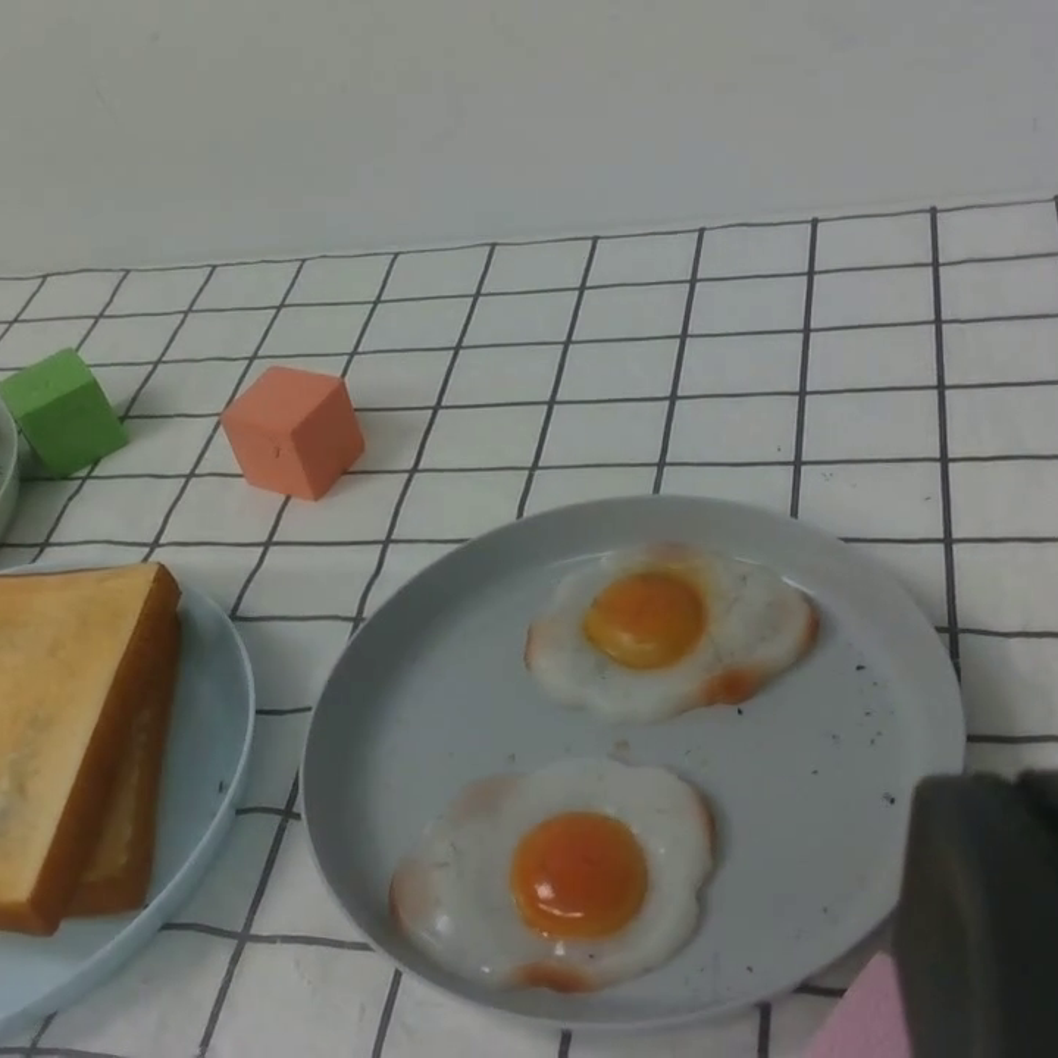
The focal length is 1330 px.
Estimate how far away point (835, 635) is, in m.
0.40
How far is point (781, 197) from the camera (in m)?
0.58
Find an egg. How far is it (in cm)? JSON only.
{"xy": [551, 876], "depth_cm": 35.4}
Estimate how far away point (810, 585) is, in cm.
41.4
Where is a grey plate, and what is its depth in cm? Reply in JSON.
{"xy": [805, 761], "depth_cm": 37.3}
